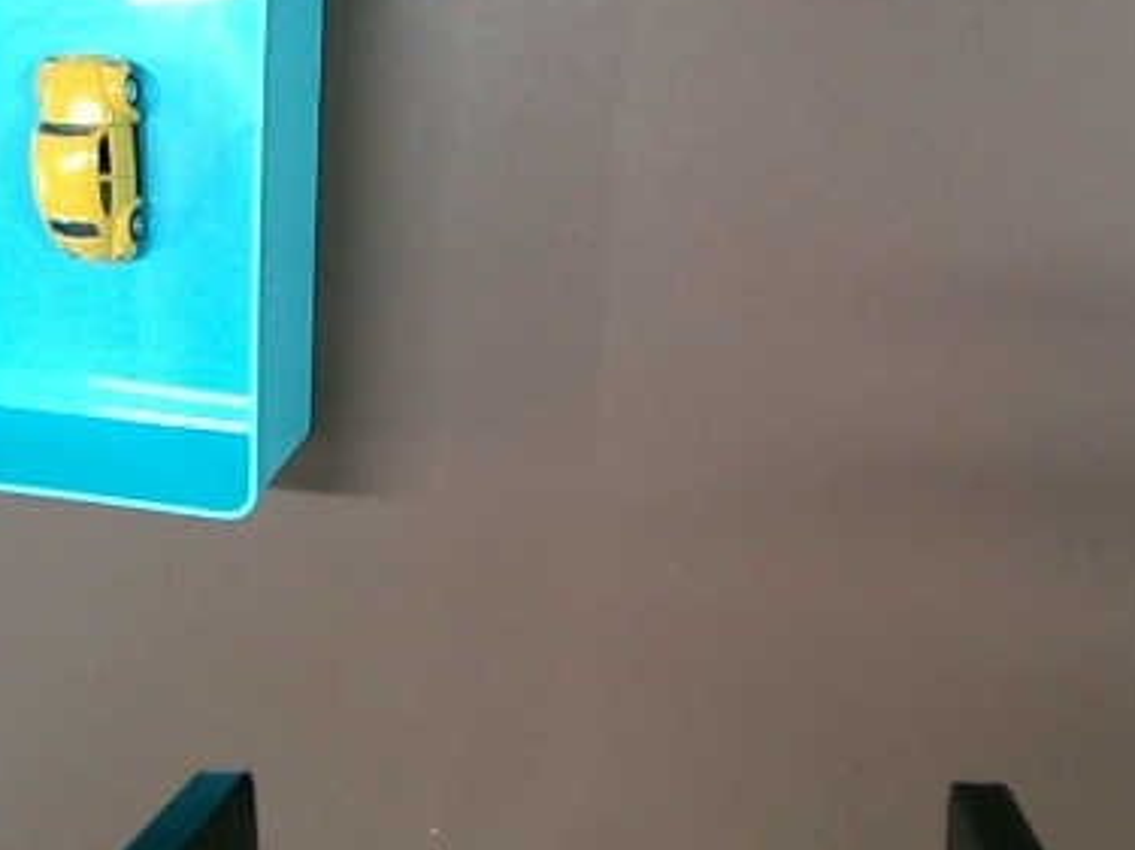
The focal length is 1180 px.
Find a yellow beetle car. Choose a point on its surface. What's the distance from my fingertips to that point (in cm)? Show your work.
Where the fingertips would meet: at (604, 849), depth: about 16.4 cm
Yellow beetle car: at (86, 149), depth: about 58.4 cm
Forward = object depth - fingertip depth = 58.4 - 16.4 = 42.0 cm
Right of the fingertips: about -28.6 cm
Down from the fingertips: about -19.1 cm
Total distance = sqrt(forward^2 + right^2 + down^2) = sqrt(42.0^2 + (-28.6)^2 + (-19.1)^2) = 54.3 cm
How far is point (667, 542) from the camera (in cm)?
65.8
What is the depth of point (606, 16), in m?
0.59
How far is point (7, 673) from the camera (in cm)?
69.5
